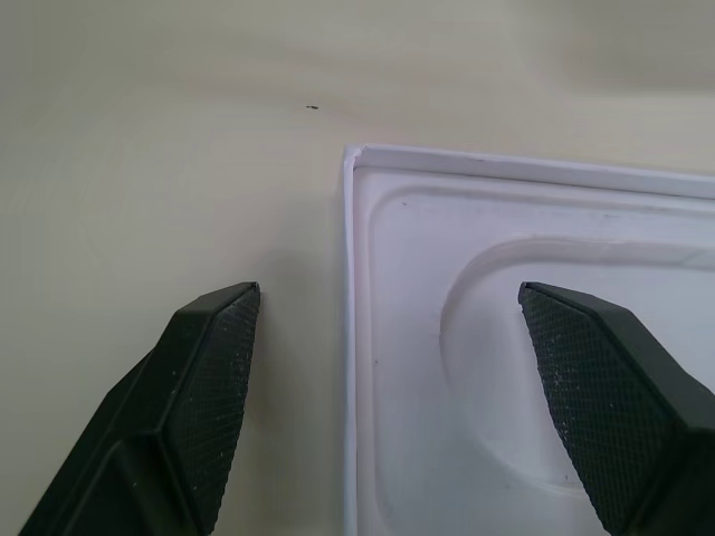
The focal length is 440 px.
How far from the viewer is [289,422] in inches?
3.77

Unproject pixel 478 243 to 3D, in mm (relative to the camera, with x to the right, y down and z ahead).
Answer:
(33, -6, 113)

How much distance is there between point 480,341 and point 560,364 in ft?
0.073

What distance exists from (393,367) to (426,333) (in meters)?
0.011

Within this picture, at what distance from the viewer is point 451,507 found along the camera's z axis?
0.087 meters

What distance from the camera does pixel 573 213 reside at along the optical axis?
12.3 centimetres

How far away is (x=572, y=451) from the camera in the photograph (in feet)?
0.259

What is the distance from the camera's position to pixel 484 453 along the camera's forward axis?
0.092m

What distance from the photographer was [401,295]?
103 mm

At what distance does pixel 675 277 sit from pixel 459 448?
8.4 cm

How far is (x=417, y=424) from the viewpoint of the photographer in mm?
91

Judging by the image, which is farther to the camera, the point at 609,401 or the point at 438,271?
the point at 438,271

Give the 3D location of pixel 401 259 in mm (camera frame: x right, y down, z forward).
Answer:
(12, -2, 107)

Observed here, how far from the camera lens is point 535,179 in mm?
122

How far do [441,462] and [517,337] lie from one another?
1.43 inches

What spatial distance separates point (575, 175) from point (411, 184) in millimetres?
47

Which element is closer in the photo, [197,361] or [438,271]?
[197,361]

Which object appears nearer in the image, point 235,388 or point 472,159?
point 235,388

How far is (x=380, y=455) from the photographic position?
0.087 meters

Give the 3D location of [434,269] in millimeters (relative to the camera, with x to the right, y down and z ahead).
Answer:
(20, 1, 107)

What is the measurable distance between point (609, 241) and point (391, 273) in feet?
0.212
